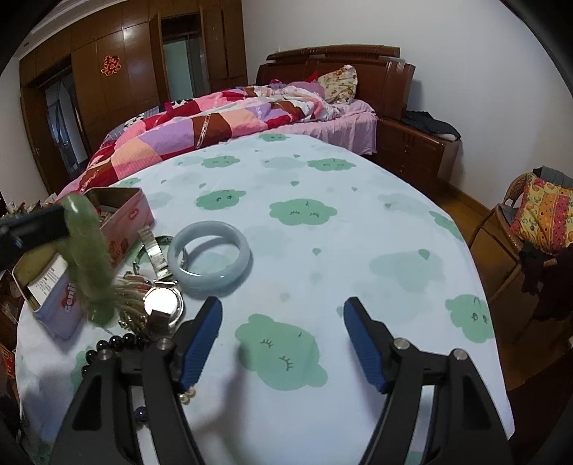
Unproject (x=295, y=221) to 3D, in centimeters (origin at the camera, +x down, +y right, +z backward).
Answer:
(-2.2, 1.6, -21.9)

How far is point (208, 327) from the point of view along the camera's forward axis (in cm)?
9.2

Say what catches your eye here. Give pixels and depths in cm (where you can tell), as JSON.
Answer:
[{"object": "pale blue bangle", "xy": [209, 255]}, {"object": "metal-band watch", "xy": [161, 300]}, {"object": "round table", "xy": [358, 186], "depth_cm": 25.3}, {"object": "patchwork quilt", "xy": [214, 118], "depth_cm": 88.4}, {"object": "bright cushion", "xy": [541, 215]}, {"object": "green bangle", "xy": [86, 250]}]

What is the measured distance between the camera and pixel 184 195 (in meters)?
0.280

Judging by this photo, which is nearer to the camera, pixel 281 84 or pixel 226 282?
pixel 226 282

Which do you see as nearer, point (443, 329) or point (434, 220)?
point (443, 329)

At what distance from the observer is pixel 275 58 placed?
6.309 ft

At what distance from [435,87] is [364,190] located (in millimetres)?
1635

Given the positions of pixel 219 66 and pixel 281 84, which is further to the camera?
pixel 219 66

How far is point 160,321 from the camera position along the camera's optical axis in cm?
13.2

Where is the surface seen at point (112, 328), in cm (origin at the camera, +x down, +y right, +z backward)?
(7.3, -14.4, -13.8)

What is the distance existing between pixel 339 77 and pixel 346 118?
496mm

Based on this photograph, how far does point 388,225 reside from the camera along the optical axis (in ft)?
0.648

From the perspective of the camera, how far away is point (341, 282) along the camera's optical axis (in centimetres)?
16.1

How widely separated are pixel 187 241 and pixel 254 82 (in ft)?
11.683

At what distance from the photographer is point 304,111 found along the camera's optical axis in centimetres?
107.9

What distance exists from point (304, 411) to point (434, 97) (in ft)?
6.075

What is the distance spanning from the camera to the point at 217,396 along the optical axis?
0.105 meters
